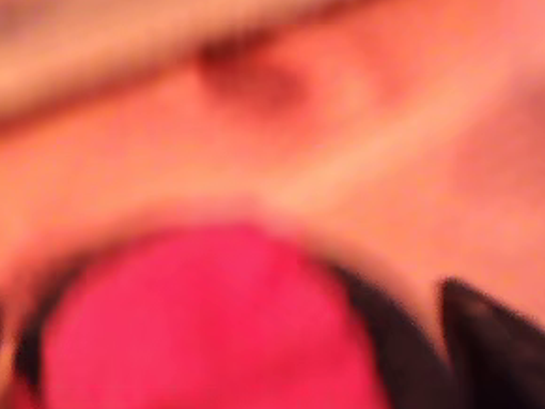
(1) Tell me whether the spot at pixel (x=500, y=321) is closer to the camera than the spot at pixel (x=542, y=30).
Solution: Yes
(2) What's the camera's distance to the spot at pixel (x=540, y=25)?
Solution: ~16.5 cm
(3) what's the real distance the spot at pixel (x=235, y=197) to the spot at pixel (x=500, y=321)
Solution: ~4.8 cm
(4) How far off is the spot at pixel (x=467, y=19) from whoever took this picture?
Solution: ~16.5 cm
